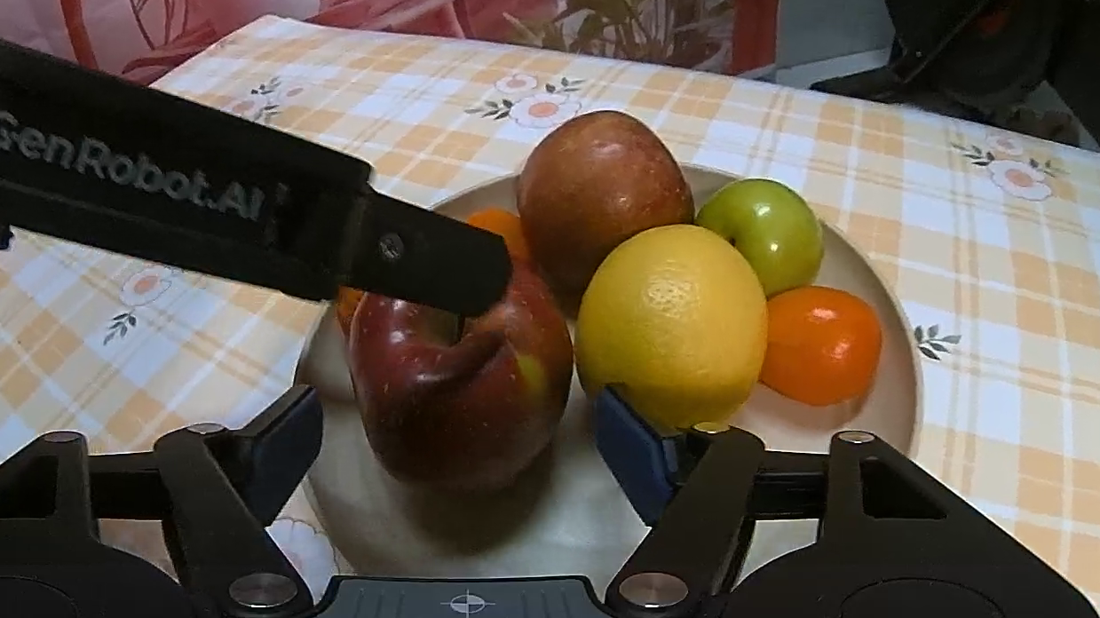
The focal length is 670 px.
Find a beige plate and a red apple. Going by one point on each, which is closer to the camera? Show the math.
Beige plate: pixel (566, 519), depth ~ 17.5 cm
Red apple: pixel (462, 403), depth ~ 13.9 cm
Depths: 13.9 < 17.5
Closer to the camera: red apple
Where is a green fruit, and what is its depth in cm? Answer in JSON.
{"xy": [758, 215], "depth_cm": 19.4}
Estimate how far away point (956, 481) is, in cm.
15.1
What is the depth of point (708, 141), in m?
0.31
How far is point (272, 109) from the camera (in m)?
0.43
